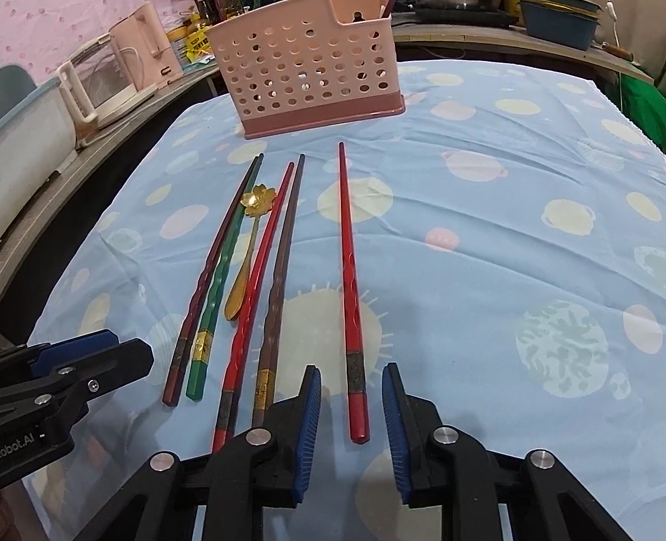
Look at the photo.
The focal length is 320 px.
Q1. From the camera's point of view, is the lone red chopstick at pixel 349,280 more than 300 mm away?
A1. no

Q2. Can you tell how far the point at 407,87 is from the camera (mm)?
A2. 350 mm

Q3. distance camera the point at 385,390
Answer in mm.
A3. 104 mm

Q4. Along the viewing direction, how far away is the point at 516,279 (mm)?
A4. 145 mm

